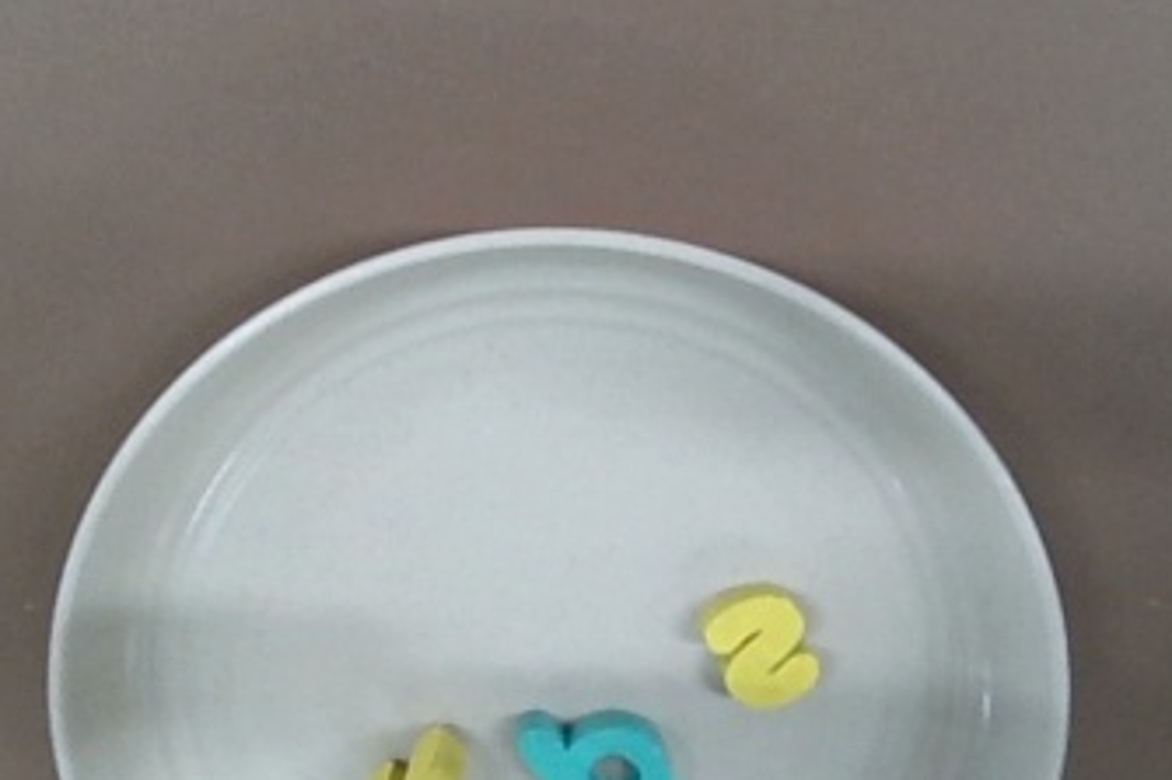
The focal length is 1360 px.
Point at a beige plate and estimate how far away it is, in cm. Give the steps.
Pixel: (477, 445)
Opposite edges: (50, 689), (1068, 689)
Span in pixels = 1068 - 50 = 1018 px
True span: about 19.7 cm
Depth = focal length * true span / span in pixels = 1360 * 19.7 / 1018 = 26.3 cm
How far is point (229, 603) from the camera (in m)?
0.28
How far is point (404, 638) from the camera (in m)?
0.28
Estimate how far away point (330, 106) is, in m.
0.25
